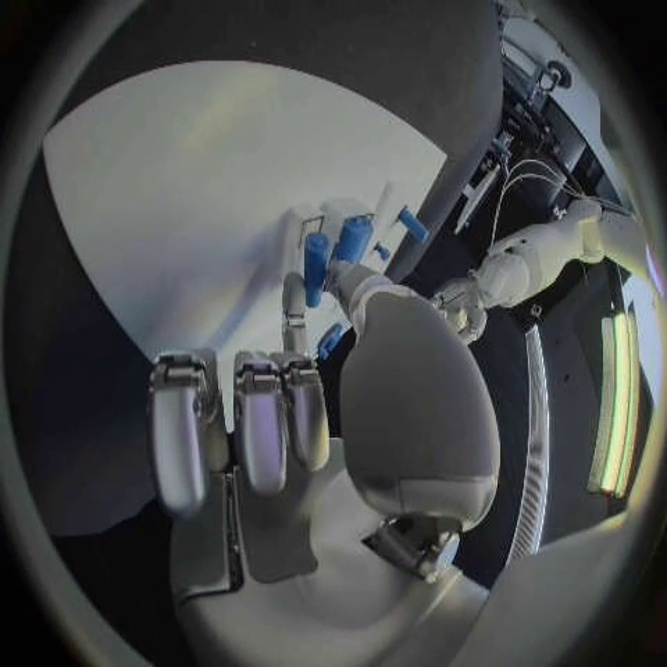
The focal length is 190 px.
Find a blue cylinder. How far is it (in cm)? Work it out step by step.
Pixel: (416, 228)
Opposite edges: (400, 212), (425, 238)
Size in the image = sqrt((425 - 400)^2 + (238 - 212)^2) = 36 px
Real size: about 4.0 cm
Depth = focal length * real size / size in the image = 190 * 4.0 / 36 = 21.1 cm
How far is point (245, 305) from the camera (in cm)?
13.6
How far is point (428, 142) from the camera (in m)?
0.153
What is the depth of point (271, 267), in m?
0.132
